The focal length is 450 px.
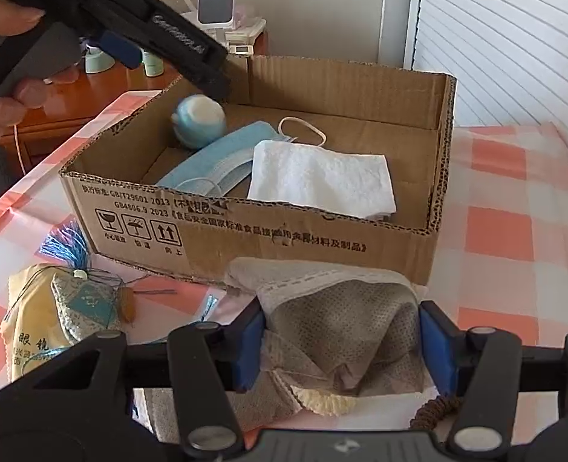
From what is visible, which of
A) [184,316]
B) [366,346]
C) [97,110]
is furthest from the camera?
[97,110]

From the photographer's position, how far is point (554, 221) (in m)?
0.334

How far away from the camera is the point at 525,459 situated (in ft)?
0.159

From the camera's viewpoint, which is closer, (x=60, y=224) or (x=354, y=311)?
(x=354, y=311)

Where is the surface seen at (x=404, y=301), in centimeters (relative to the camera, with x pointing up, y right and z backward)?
(-2.0, 3.4, -12.5)

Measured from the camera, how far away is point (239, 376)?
3.63 inches

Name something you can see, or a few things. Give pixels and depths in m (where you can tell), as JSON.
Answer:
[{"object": "grey mesh cloth", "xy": [344, 327]}, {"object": "checked bench", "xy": [514, 224], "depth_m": 0.336}]

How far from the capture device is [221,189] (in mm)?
351

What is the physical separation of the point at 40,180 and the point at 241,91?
0.239 meters

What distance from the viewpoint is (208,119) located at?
1.261 ft

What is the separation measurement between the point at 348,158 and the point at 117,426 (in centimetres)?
33.4

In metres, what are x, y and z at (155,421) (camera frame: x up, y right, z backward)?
(-0.102, -0.072, -0.221)

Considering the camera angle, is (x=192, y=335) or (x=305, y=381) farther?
(x=305, y=381)

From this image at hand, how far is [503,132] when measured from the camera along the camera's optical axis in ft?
1.540

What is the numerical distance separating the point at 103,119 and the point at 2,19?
0.372 metres

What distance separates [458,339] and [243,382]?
4.8cm

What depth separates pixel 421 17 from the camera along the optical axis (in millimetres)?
871

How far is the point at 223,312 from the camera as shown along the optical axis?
11.51 inches
